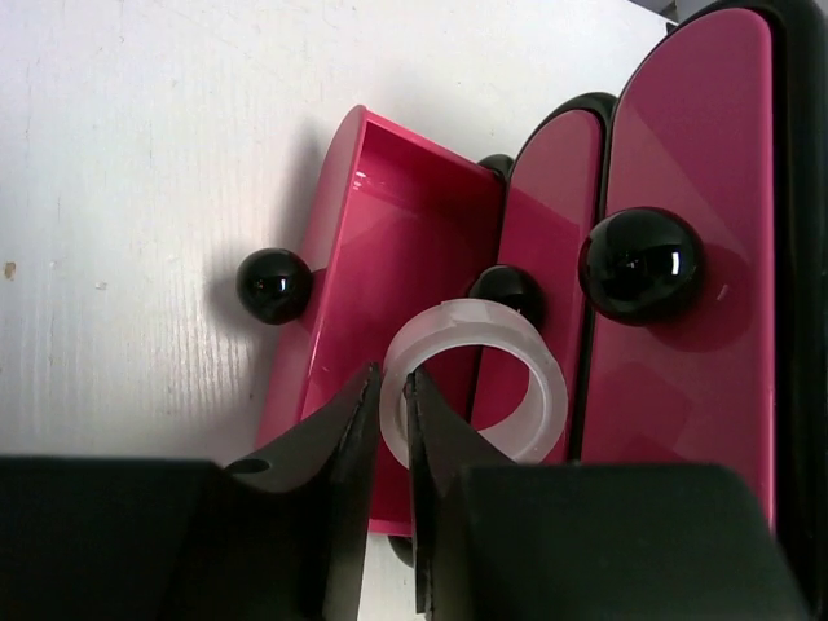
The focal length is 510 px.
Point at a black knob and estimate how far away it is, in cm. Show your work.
Pixel: (642, 255)
Endpoints: (641, 208), (641, 324)
Apparent size = 324 - 208 = 116 px
True size ~ 2.9 cm
Depth = focal length * true size / apparent size = 510 * 2.9 / 116 = 12.8 cm
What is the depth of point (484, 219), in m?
0.263
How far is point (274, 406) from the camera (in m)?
0.206
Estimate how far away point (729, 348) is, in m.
0.114
